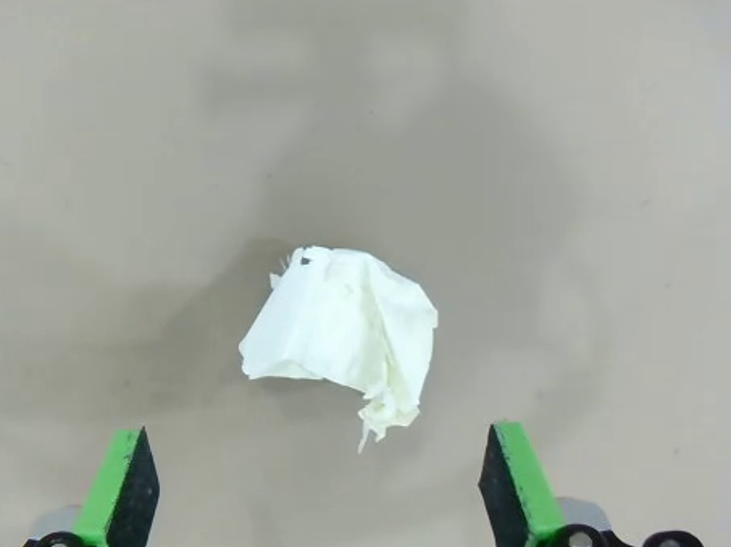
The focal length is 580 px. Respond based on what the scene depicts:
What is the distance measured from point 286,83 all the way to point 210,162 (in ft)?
0.122

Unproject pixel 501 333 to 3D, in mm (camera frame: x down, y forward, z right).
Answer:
(23, 220, 52)

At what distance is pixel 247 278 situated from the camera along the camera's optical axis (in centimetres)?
20.6

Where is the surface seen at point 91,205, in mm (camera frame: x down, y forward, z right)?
(-25, 193, -98)

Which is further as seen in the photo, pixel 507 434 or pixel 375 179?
pixel 375 179

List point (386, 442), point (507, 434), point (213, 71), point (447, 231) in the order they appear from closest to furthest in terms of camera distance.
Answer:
point (507, 434) → point (213, 71) → point (447, 231) → point (386, 442)

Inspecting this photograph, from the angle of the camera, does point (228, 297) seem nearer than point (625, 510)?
Yes

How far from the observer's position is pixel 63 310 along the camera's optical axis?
0.667 ft

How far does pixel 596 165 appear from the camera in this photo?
0.667ft

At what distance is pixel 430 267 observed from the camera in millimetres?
210

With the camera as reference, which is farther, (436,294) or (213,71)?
(436,294)

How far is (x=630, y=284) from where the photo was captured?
0.717ft

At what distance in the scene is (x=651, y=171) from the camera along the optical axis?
206 mm

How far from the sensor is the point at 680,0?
0.187 metres

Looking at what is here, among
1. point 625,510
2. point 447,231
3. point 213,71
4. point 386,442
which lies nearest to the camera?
point 213,71

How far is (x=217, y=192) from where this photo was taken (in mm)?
196

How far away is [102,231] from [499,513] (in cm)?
16.1

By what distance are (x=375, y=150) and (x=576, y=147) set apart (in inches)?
2.91

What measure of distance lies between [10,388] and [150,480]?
0.440ft

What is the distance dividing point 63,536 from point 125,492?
1.9cm

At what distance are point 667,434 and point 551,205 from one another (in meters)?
0.130

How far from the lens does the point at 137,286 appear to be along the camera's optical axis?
20.3 cm

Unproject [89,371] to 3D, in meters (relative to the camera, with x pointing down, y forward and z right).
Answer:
(0.039, 0.212, -0.108)
